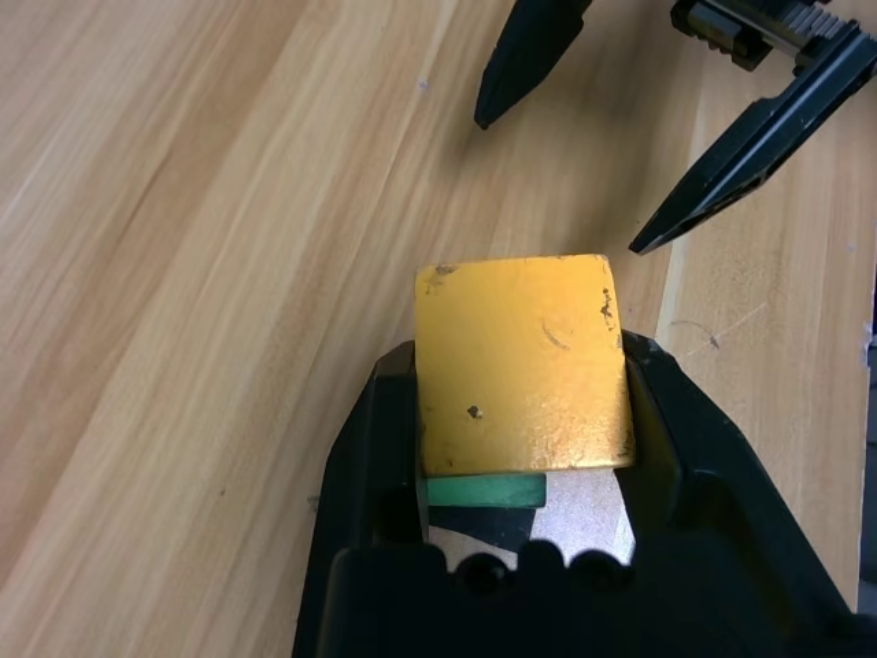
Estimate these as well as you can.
Q: How wide is the yellow block at <522, 383>, so I know how far to open the claw in m? Roughly is fine. Digits only.
A: 0.04
Q: Can you tell how far the yellow block at <522, 383> is from the camera in m? Roughly is fine. Digits only.
A: 0.10
